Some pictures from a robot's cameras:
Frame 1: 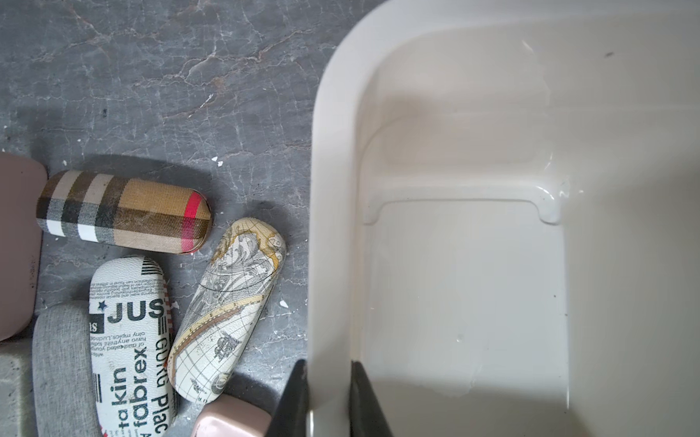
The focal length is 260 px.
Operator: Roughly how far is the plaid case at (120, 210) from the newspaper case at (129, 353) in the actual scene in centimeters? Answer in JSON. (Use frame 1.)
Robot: {"value_cm": 11.5}
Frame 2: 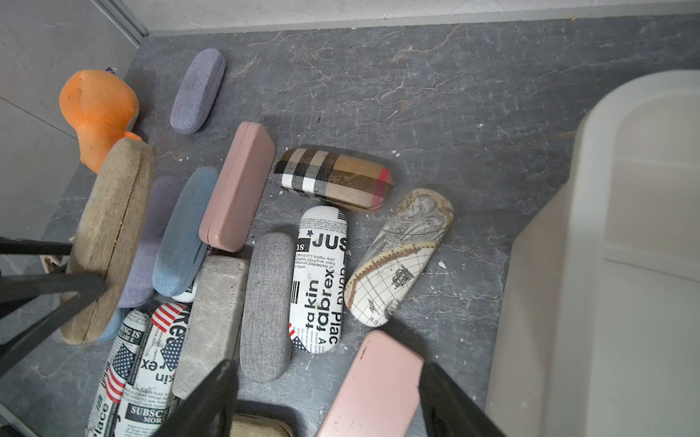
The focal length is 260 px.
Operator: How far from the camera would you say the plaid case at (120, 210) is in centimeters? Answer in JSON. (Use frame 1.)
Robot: {"value_cm": 21.2}
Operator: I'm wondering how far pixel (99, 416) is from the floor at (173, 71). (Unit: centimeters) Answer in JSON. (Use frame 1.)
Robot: {"value_cm": 30.6}
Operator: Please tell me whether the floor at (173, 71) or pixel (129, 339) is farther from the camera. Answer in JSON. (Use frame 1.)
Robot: {"value": "floor at (173, 71)"}
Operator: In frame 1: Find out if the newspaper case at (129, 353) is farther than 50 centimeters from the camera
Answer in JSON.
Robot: {"value": false}
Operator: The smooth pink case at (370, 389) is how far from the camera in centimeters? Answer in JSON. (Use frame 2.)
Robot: {"value_cm": 25.1}
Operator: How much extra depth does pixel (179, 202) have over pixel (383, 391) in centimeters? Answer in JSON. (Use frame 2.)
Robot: {"value_cm": 7.9}
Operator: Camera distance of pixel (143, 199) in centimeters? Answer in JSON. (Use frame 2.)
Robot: {"value_cm": 21.7}
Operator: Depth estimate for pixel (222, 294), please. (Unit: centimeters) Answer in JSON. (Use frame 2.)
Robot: {"value_cm": 31.1}
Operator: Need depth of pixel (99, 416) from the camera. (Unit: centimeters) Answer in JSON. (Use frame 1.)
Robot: {"value_cm": 20.7}
